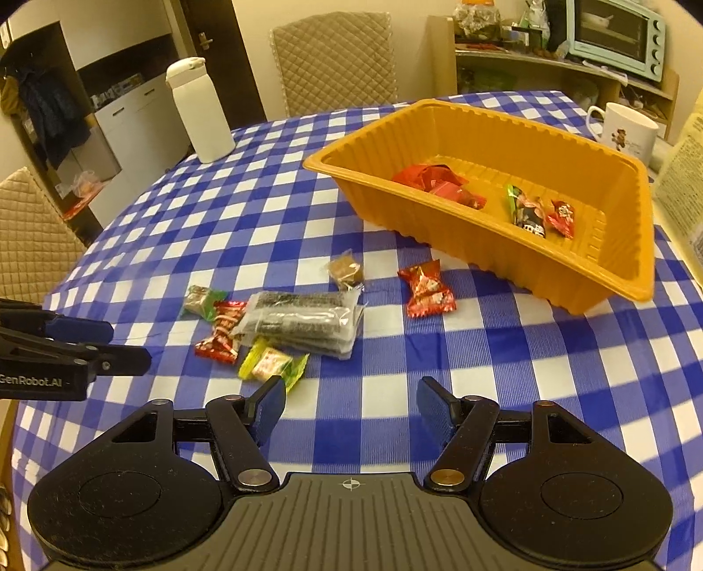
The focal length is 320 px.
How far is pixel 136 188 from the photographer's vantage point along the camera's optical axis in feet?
6.24

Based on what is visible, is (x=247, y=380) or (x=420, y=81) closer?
(x=247, y=380)

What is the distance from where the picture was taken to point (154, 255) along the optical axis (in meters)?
0.33

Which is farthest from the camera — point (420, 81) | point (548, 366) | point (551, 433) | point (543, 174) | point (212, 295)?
point (420, 81)

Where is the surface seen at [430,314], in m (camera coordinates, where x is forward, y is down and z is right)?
(0.220, 0.007, 0.054)

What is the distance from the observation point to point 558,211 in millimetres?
246

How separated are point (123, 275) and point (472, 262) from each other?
36.4cm

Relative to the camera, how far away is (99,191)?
157.7 centimetres

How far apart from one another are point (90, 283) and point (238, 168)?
26.5 cm

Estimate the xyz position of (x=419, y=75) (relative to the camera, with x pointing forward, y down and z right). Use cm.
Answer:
(107.1, -91.8, 27.5)

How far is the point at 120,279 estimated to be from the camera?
0.31 metres

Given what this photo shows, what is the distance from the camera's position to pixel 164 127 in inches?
81.99

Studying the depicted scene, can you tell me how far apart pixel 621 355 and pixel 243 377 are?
10.43 inches

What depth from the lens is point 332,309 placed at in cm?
21.3

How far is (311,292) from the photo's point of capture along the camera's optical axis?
23.2 cm

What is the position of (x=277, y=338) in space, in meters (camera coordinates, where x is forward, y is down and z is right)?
(0.215, 0.023, -0.049)

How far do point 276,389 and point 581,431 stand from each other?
10.0 cm

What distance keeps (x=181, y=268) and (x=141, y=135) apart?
2410mm

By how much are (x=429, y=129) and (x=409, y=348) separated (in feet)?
0.91

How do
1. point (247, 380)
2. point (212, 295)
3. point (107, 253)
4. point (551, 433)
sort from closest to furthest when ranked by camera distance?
point (551, 433) → point (247, 380) → point (212, 295) → point (107, 253)

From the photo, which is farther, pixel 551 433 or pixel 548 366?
pixel 548 366

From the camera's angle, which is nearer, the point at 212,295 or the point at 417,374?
the point at 417,374

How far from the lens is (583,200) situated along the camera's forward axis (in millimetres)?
271
